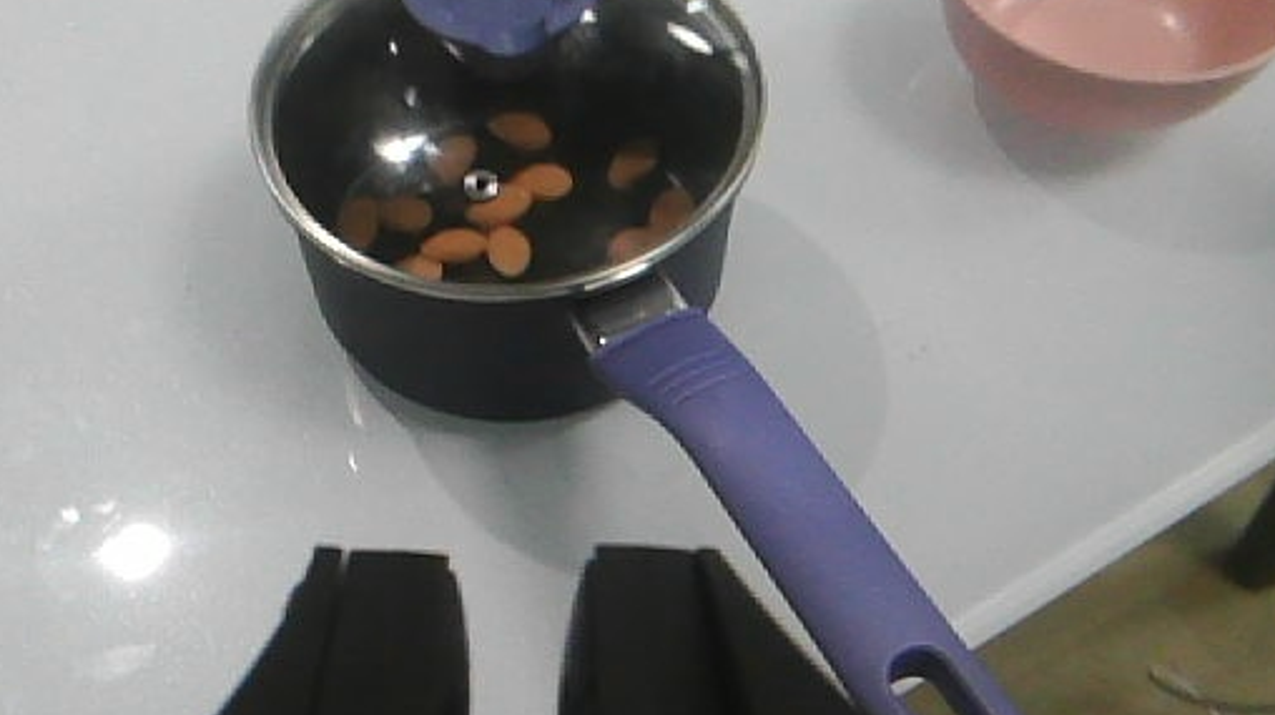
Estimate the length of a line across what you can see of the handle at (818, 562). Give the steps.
True span ≈ 2.8 cm
Edges: (781, 592), (870, 522)
Apparent span = sqrt((870 - 781)^2 + (592 - 522)^2) = 113 px
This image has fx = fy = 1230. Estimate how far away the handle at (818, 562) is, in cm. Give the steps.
Depth = focal length * true span / apparent span = 1230 * 2.8 / 113 = 30.5 cm
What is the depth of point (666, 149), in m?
0.48
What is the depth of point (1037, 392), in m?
0.44
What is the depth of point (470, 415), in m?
0.44
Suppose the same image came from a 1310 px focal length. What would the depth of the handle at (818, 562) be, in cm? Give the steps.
Depth = focal length * true span / apparent span = 1310 * 2.8 / 113 = 32.5 cm
